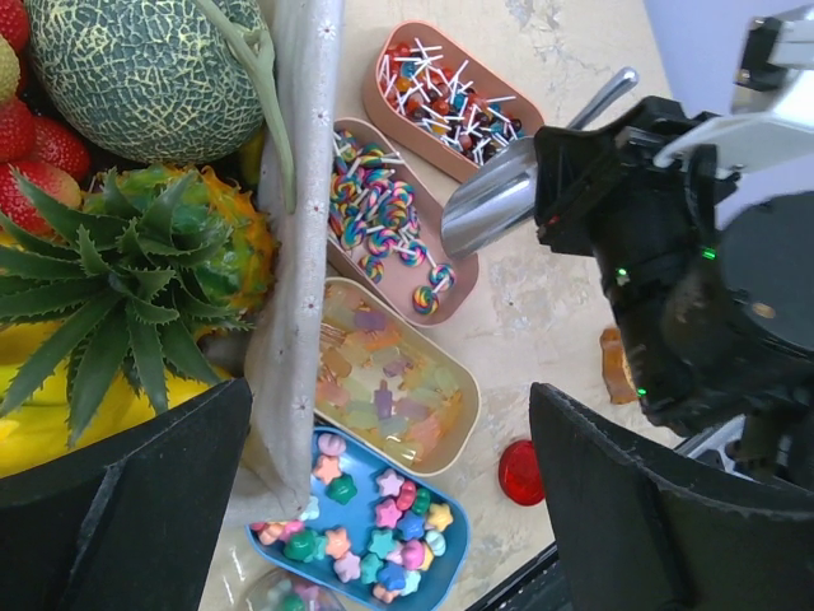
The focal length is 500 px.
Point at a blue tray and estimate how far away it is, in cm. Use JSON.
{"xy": [358, 516], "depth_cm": 41.5}
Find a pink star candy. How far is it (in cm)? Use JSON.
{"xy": [388, 483], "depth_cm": 41.8}
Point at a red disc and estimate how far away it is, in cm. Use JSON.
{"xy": [518, 471], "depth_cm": 49.7}
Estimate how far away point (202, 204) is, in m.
0.236
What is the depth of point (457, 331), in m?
0.483
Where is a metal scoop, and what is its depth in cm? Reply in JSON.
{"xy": [492, 203], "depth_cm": 35.9}
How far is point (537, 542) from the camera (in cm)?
50.7
